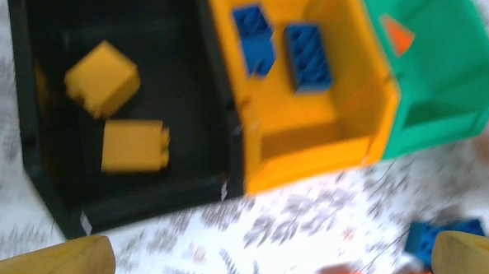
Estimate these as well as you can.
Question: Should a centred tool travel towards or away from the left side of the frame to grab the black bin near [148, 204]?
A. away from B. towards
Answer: B. towards

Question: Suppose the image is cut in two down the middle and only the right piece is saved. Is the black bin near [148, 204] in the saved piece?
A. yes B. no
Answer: B. no

